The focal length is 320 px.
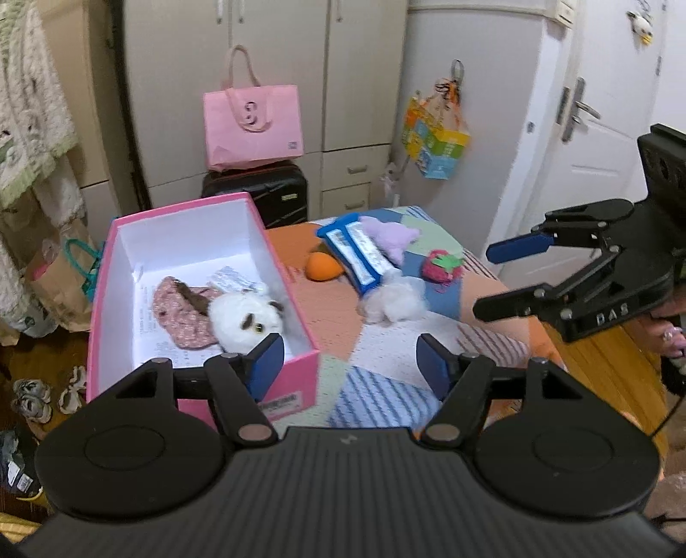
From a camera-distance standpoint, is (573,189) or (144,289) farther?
(573,189)

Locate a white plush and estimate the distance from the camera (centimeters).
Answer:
(247, 320), 32.0 centimeters

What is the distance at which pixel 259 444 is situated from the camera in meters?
0.06

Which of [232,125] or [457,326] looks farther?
[232,125]

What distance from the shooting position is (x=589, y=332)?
0.436 ft

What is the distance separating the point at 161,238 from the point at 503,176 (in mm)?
915

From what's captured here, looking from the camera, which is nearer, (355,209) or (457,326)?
(457,326)

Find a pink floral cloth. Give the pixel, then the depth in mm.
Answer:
(180, 318), 342 mm

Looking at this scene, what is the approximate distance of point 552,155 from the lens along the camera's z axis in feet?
2.69

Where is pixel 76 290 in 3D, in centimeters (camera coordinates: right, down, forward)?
(-91.7, 8.4, 79.4)

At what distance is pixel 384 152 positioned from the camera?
55.48 inches

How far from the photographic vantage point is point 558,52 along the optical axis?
23.77 inches

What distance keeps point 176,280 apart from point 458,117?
0.98m

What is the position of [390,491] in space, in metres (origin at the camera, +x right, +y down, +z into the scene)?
(0.007, 0.037, 0.043)

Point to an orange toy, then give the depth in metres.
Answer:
(322, 266), 0.453 metres

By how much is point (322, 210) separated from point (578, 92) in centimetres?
116.5

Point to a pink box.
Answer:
(275, 378)

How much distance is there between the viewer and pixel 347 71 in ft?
3.52

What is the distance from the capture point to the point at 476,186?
1.00 meters

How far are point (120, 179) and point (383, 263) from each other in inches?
46.47

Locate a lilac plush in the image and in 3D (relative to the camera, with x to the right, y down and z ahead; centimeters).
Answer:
(392,236), at (7.4, -4.6, 50.9)

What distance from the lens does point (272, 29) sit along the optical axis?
84.5cm

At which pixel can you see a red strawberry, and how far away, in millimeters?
(442, 268), 465 millimeters
